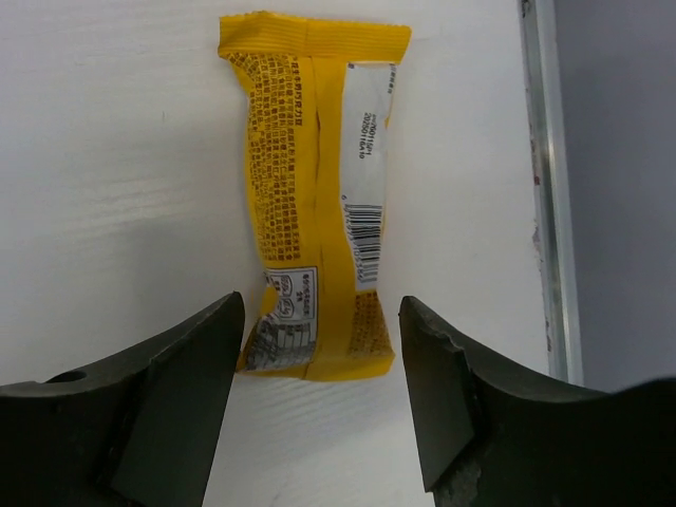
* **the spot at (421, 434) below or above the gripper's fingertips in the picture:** below
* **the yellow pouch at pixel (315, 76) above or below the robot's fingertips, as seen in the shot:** above
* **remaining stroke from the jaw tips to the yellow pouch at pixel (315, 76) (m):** 0.04
